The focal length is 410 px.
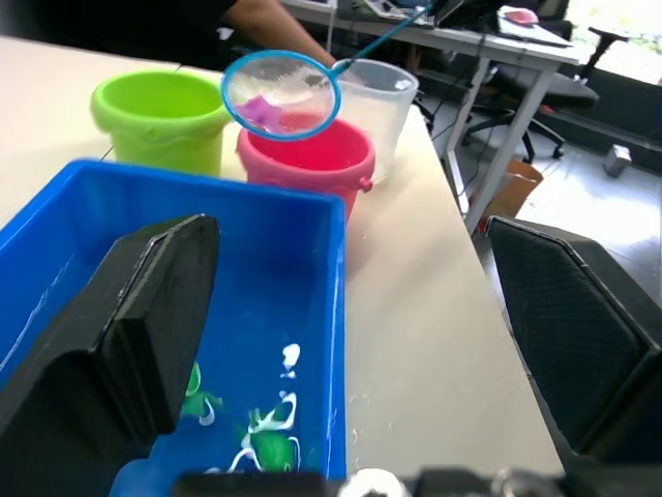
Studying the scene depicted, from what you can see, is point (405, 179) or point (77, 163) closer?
point (77, 163)

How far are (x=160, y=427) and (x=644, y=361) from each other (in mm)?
76

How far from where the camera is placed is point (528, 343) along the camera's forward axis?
0.269 ft

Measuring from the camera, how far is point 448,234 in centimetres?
45.5

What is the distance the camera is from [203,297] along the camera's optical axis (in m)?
0.086

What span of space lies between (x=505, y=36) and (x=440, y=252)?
0.905 m

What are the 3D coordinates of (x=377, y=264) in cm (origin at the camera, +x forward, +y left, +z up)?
(38.7, -4.5, -1.6)

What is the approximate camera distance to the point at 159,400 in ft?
0.214

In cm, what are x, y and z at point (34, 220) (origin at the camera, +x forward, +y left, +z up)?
(23.7, 17.7, 1.7)

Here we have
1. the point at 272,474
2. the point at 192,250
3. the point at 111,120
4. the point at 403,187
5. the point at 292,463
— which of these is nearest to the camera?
the point at 272,474

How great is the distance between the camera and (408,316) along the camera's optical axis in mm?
340

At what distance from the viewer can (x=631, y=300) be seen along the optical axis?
0.060 meters

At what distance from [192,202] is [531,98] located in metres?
1.077

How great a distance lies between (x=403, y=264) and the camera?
1.298 ft

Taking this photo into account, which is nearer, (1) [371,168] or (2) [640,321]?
(2) [640,321]

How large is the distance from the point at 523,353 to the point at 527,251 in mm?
22

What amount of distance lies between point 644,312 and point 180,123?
32.9 cm

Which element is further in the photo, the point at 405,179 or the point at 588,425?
the point at 405,179

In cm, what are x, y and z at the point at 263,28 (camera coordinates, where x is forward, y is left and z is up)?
(87.0, 14.7, 48.1)

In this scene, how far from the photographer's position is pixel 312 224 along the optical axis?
31.5 centimetres

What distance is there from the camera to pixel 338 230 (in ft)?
0.909

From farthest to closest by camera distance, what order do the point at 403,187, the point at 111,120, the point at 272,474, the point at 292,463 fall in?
the point at 403,187 → the point at 111,120 → the point at 292,463 → the point at 272,474

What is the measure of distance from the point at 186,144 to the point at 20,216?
13.4 centimetres
